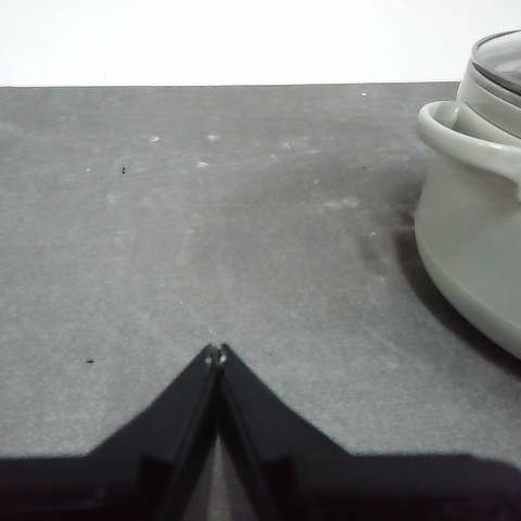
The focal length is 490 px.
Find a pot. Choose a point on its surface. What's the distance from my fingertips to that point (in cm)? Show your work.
Where the fingertips would meet: at (216, 360), depth ~ 13.3 cm
Pot: at (496, 206), depth ~ 24.0 cm
Forward = object depth - fingertip depth = 24.0 - 13.3 = 10.7 cm
Right of the fingertips ~ 13.6 cm
Down from the fingertips ~ -5.3 cm
Distance = sqrt(forward**2 + right**2 + down**2) = sqrt(10.7**2 + 13.6**2 + (-5.3)**2) = 18.1 cm
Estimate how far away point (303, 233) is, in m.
0.384
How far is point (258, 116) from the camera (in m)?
0.603
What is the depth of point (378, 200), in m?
0.432
